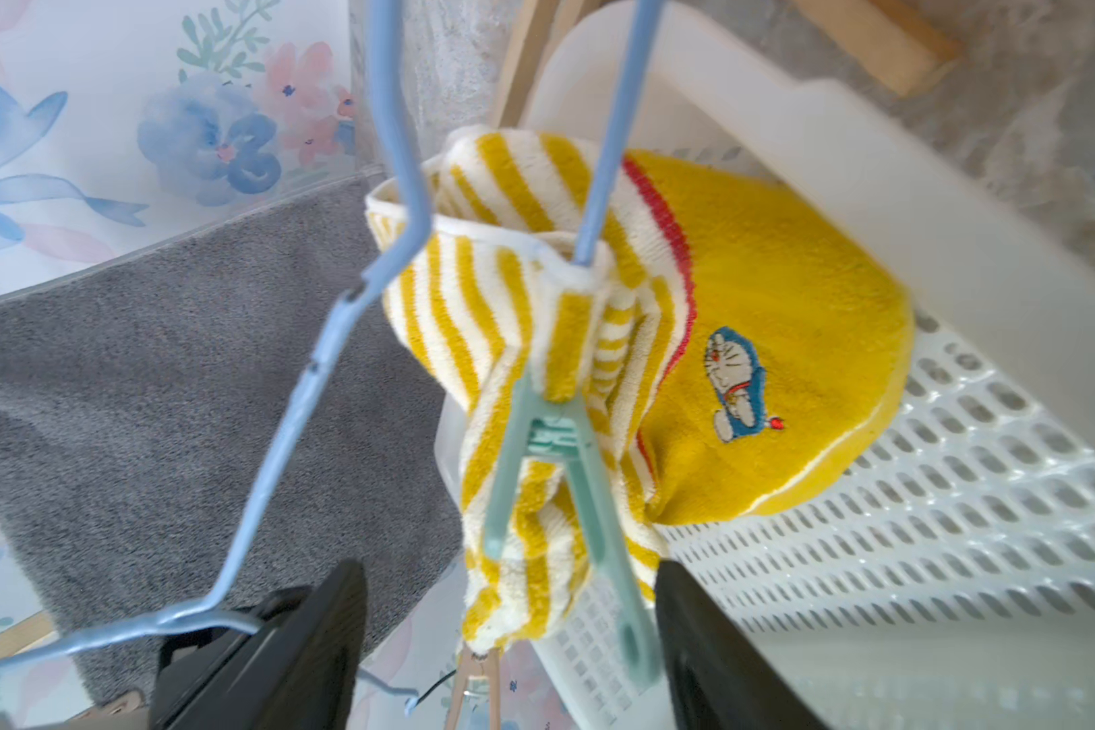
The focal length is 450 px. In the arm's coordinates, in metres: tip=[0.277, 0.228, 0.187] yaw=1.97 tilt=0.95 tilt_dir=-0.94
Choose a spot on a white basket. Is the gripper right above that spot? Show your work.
White basket: at (973, 590)
Where the gripper would land: (824, 343)
Gap right in the image ≈ 0.073 m
Gap up in the image ≈ -0.088 m
Image right, in the arm's axes = (cos(yaw), sin(yaw)) = (cos(1.97), sin(1.97)) = (-0.389, 0.921)
Image up, in the arm's axes = (-sin(yaw), cos(yaw)) = (-0.921, -0.389)
Move = gap right · image right + gap up · image up = 0.073 · (-0.389, 0.921) + (-0.088) · (-0.921, -0.389) = (0.053, 0.101) m
Target = tip + move = (0.277, 0.228) + (0.053, 0.101) = (0.330, 0.329) m
Distance to move = √(0.053² + 0.101²) = 0.114 m
Lined up (within 0.02 m)? 0.114 ≥ 0.02, so no
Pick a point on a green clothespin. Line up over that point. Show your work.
Green clothespin: at (551, 431)
Where the gripper would land: (824, 343)
Gap right in the image ≈ -0.021 m
Gap up in the image ≈ 0.009 m, after correcting for the viewing angle (in raw pixels, the point is below the landing spot)
Image right, in the arm's axes = (cos(yaw), sin(yaw)) = (cos(1.97), sin(1.97)) = (-0.389, 0.921)
Image up, in the arm's axes = (-sin(yaw), cos(yaw)) = (-0.921, -0.389)
Move = gap right · image right + gap up · image up = -0.021 · (-0.389, 0.921) + 0.009 · (-0.921, -0.389) = (0.000, -0.023) m
Target = tip + move = (0.277, 0.228) + (0.000, -0.023) = (0.277, 0.205) m
Distance to move = √(0.000² + (-0.023)²) = 0.023 m
Lined up before moving (within 0.02 m)? 0.023 ≥ 0.02, so no
